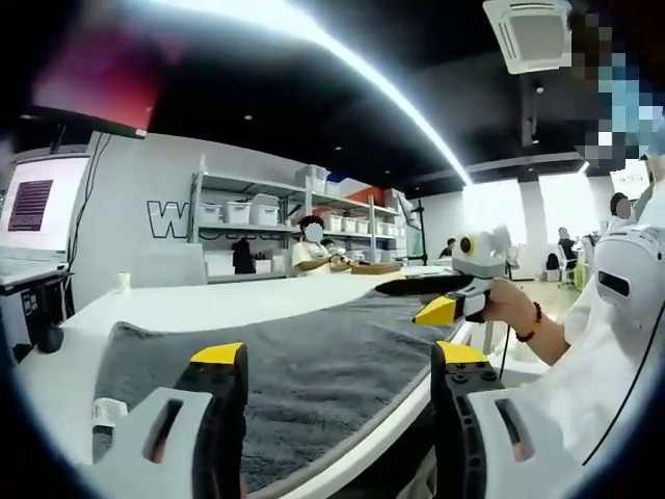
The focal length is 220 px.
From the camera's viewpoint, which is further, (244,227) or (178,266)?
(244,227)

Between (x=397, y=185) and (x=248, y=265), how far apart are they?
4081 mm

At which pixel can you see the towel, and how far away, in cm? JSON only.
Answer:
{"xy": [312, 353], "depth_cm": 27.3}

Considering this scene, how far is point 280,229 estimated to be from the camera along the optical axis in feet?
8.62

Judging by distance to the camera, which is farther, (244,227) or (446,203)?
(446,203)

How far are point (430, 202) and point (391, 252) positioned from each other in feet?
6.73

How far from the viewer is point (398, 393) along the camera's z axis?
6.75 inches

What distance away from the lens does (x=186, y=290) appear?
81.3 centimetres

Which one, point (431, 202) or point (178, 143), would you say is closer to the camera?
point (178, 143)

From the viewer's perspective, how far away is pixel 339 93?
83.56 inches

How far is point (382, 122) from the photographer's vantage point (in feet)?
9.03

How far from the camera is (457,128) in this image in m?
2.78

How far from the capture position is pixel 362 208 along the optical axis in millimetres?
4034

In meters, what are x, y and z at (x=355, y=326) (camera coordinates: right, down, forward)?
(0.036, 0.140, 0.379)

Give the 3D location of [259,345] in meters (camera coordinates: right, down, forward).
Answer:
(-0.116, 0.146, 0.297)

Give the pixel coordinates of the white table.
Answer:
[209, 303]

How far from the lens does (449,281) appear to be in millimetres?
283

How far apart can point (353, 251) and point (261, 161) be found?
2.23 metres

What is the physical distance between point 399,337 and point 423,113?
3.24 meters

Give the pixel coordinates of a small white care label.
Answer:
[107,412]
